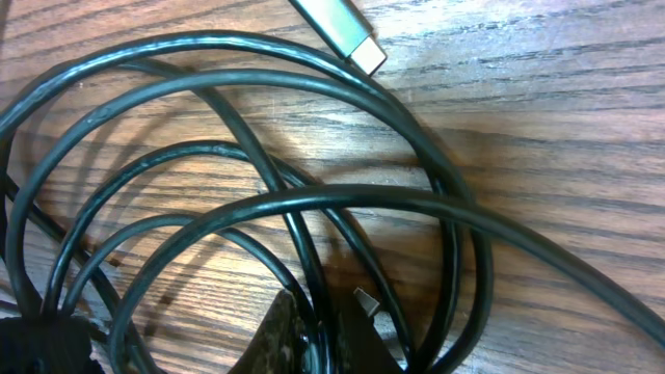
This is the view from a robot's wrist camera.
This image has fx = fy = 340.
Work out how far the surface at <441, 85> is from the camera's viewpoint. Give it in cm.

8.7 cm

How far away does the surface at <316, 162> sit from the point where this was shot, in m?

0.100 m

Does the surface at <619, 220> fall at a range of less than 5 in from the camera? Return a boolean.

true

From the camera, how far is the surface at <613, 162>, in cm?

7.9 cm

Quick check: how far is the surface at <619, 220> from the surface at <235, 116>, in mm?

102 mm

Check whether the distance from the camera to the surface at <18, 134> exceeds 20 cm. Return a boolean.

false

